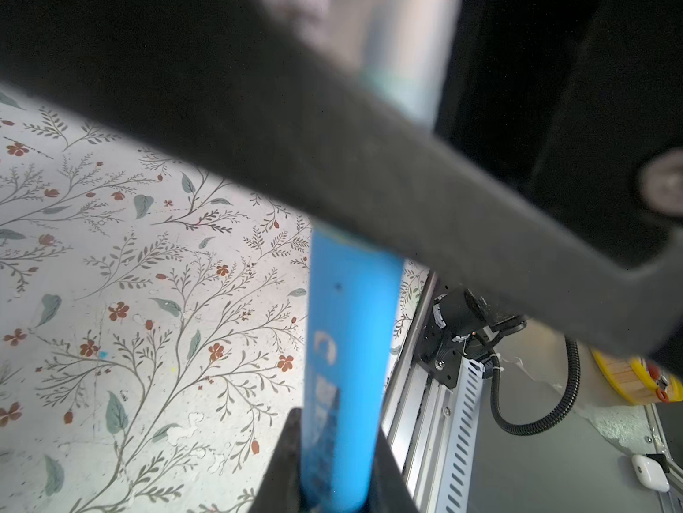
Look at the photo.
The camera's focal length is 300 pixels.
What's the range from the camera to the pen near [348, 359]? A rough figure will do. 5 cm
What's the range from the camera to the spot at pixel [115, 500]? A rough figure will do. 22 cm
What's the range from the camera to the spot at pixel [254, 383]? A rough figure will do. 30 cm
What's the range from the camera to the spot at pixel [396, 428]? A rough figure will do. 35 cm
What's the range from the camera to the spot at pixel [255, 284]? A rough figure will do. 36 cm
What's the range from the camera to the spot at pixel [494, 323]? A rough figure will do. 39 cm
